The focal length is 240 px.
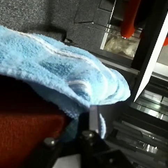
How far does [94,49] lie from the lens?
275.8cm

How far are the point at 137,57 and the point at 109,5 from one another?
1332 millimetres

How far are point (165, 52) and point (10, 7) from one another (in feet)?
8.038

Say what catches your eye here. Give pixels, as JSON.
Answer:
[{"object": "lighter teal-blue striped cloth", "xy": [18, 51]}]

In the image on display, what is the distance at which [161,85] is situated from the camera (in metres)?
7.201

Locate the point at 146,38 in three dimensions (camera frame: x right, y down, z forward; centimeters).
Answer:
(35.9, -26.3, 136.2)

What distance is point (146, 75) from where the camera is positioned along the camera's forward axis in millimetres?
1205

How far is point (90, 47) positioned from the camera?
2.593 metres

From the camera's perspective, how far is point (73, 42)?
1.971 metres

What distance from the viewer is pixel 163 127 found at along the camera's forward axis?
22.278 feet

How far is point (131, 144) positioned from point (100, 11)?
490.6cm

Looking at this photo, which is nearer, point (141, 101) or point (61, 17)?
point (61, 17)

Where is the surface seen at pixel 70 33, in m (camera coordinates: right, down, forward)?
(-0.109, -0.416, 1.984)

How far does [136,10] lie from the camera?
5.871ft

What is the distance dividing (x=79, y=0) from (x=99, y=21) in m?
0.598

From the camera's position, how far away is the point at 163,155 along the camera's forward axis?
6.107m
